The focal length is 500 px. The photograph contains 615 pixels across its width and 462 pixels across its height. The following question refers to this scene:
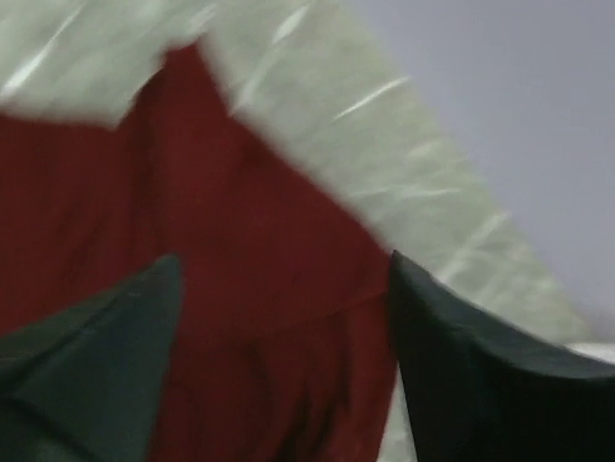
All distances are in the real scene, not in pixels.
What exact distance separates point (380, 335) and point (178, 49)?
224 millimetres

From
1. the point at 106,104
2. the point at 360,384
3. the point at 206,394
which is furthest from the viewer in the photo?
the point at 360,384

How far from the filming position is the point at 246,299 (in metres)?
0.288

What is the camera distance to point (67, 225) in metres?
0.236

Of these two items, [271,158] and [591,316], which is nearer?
[271,158]

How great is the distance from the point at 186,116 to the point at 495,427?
23.6 centimetres

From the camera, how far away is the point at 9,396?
6.3 cm

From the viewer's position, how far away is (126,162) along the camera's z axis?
25.1 centimetres

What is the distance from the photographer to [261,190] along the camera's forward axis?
0.291 m

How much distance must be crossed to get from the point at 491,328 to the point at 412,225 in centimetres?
27.9

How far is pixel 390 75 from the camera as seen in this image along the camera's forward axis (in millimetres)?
352

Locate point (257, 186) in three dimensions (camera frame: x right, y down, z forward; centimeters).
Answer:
(-2.9, -2.6, 29.0)

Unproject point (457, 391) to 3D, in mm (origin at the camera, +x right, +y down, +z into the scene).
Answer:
(25, 26, 83)

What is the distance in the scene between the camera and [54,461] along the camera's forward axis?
7.6 cm

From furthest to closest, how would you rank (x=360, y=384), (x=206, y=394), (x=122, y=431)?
(x=360, y=384) > (x=206, y=394) > (x=122, y=431)

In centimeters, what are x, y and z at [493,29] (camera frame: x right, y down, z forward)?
(11.3, -12.2, 29.3)

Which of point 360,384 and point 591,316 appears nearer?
point 360,384

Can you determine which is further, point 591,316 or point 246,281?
point 591,316

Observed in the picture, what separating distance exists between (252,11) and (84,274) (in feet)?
0.587

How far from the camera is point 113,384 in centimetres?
9.7

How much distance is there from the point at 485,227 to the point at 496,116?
101 mm

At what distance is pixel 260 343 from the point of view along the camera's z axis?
295mm
